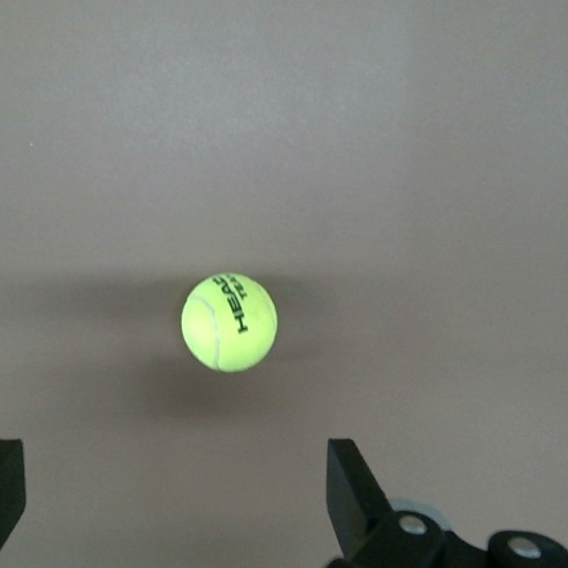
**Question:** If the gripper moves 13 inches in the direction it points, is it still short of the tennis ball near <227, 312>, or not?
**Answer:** No.

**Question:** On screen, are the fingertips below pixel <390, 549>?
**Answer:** No.

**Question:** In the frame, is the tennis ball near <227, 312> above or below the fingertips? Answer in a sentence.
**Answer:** The tennis ball near <227, 312> appears above the fingertips in the frame.

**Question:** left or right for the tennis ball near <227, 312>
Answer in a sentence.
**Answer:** Compared with the jaws, the tennis ball near <227, 312> is off to the right.

